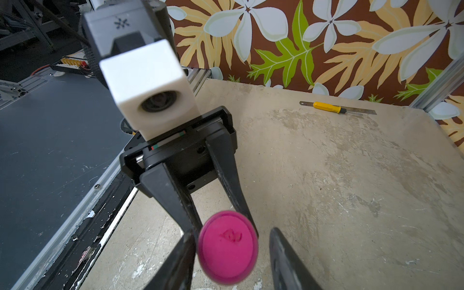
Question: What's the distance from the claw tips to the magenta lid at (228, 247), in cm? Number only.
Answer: 0.9

